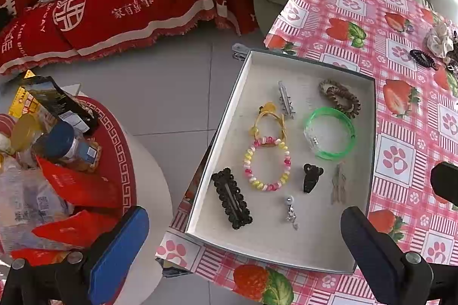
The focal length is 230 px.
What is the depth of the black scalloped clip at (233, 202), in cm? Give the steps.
True size ~ 7.7 cm
Opposite edges: (219, 171), (243, 225)
Size in the image = sqrt((243 - 219)**2 + (225 - 171)**2) = 59 px
Depth = focal length * true size / size in the image = 230 * 7.7 / 59 = 30.0 cm
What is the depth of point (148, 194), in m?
0.591
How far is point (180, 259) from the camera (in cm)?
26.9
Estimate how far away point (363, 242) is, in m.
0.085
